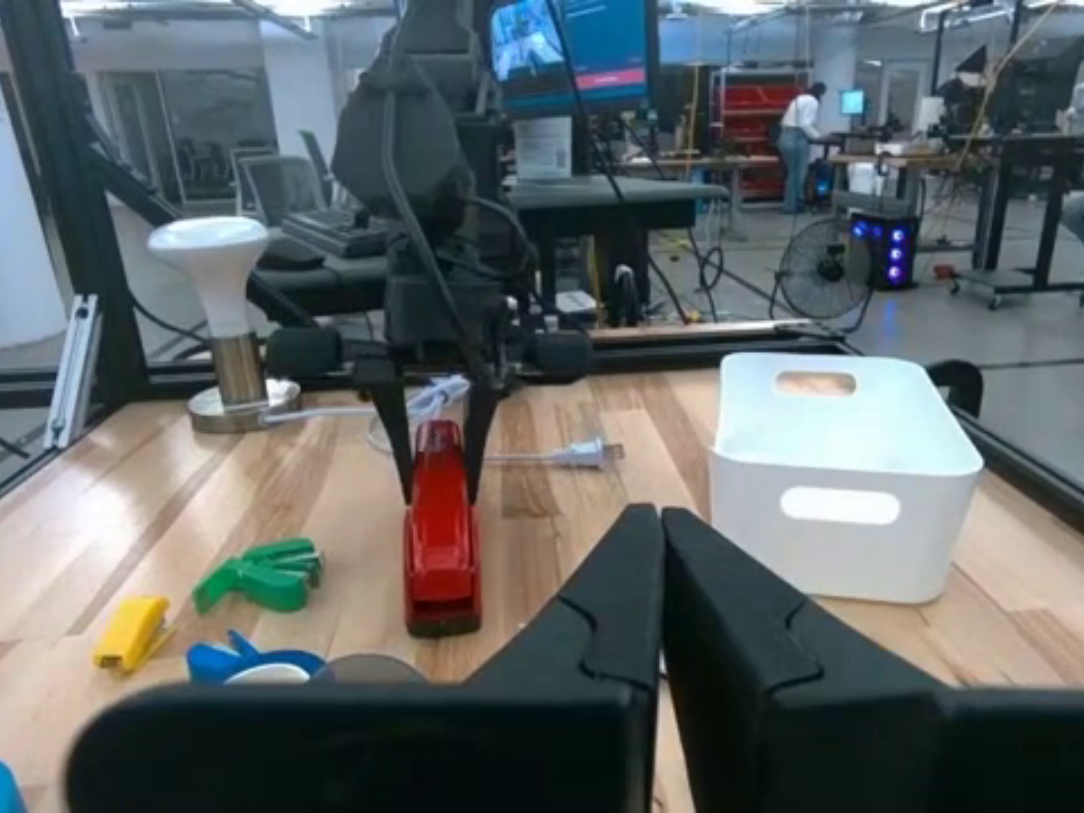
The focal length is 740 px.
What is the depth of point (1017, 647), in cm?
36.2
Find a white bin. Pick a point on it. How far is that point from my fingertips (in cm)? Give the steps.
Where the fingertips would meet: at (664, 541), depth ≈ 10.9 cm
White bin: at (843, 470), depth ≈ 37.7 cm
Forward = object depth - fingertip depth = 37.7 - 10.9 = 26.8 cm
Right of the fingertips ≈ 11.7 cm
Down from the fingertips ≈ 1.0 cm
Total distance = √(forward² + right² + down²) = √(26.8² + 11.7² + 1.0²) = 29.3 cm
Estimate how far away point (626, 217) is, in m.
1.27
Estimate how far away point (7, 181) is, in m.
3.28
